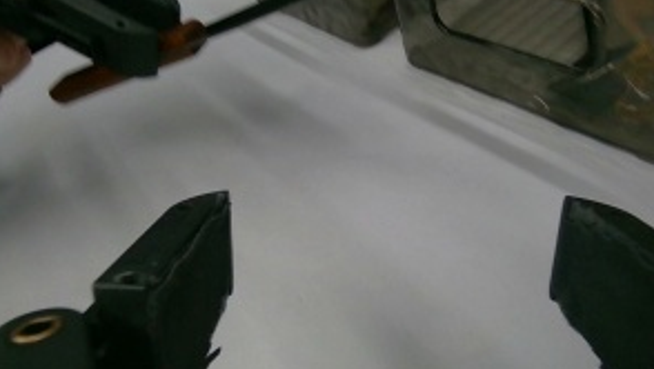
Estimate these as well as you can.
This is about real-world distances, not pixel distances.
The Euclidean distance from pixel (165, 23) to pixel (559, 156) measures 16.7 centimetres.
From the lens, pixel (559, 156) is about 19.8 centimetres away.
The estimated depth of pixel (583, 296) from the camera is 8.6 centimetres.
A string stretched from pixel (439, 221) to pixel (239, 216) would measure 9.7 centimetres.
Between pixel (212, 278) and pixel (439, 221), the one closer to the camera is pixel (212, 278).
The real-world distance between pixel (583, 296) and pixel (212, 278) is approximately 6.7 centimetres.
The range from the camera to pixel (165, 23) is 18.7 centimetres.
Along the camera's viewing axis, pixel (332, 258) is 20.1 centimetres out.
